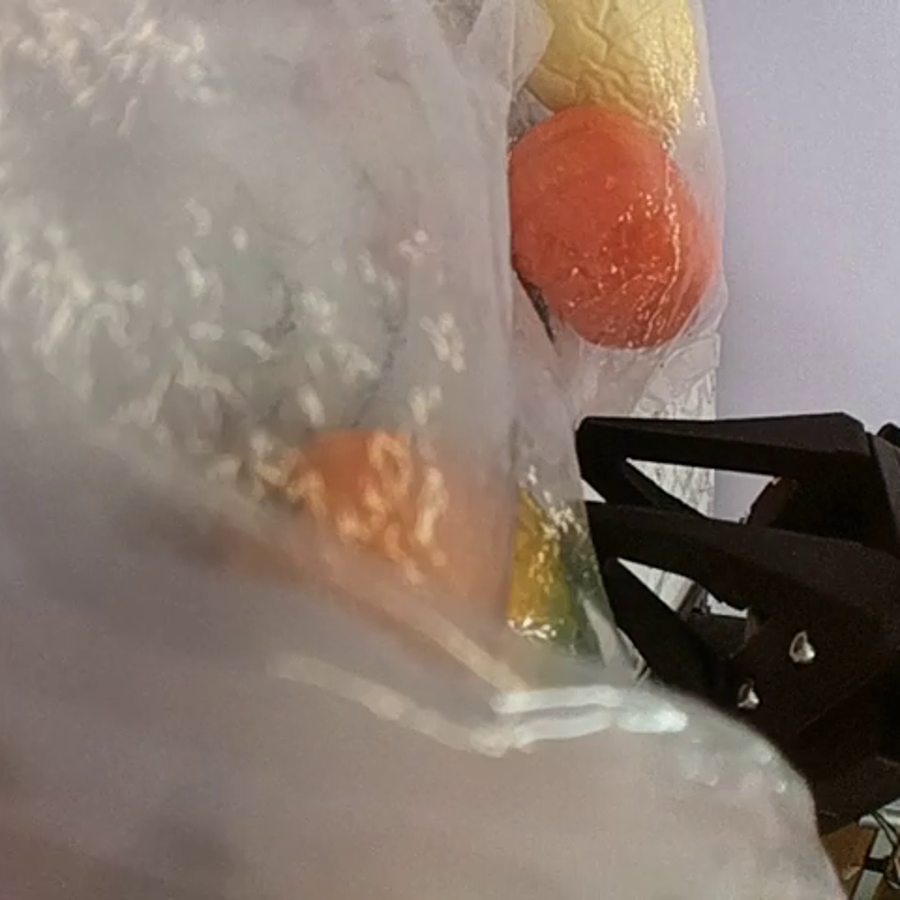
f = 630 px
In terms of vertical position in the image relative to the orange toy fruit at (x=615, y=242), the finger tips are further down.
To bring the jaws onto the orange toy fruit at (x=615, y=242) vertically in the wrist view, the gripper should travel 7.7 centimetres up.
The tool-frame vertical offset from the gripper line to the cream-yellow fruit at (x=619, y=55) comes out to 14.0 centimetres up.
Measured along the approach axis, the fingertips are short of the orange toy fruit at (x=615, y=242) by 12.1 centimetres.
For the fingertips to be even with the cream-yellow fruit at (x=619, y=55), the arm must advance 14.0 centimetres.
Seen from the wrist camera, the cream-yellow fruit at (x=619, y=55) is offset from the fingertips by 8.3 centimetres right.
